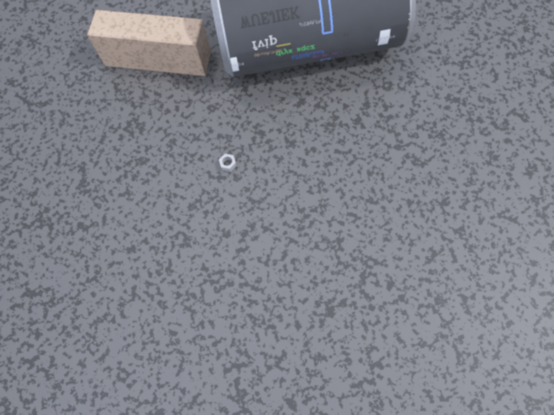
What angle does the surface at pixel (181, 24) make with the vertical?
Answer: About 90 degrees
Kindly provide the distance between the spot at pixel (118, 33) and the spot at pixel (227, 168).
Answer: About 11.4 centimeters
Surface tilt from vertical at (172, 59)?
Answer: About 0 degrees
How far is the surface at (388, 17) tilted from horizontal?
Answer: About 64 degrees
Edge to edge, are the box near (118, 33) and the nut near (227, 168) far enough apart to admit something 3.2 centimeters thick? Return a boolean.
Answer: True
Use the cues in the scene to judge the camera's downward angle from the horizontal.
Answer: About 69 degrees
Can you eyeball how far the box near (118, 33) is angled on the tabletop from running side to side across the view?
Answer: About 9 degrees
